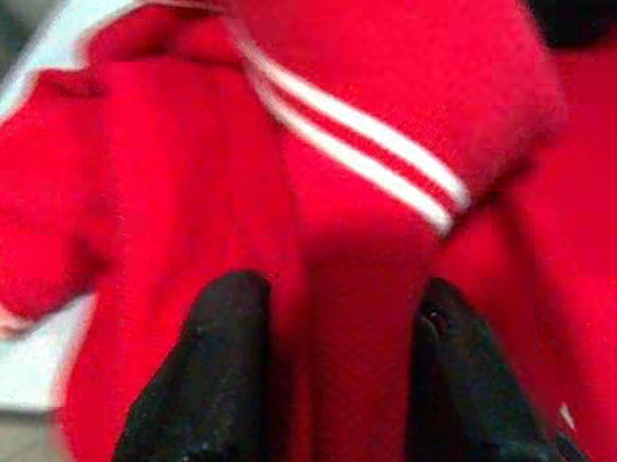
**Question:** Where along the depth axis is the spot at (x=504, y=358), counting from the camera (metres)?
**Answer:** around 0.069 metres

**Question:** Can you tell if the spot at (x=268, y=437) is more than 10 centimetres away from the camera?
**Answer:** no

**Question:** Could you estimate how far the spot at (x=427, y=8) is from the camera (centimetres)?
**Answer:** around 7.7 centimetres

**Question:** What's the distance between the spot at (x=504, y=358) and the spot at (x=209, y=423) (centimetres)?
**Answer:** around 3.7 centimetres

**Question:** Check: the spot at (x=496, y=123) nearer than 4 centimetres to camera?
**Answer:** no

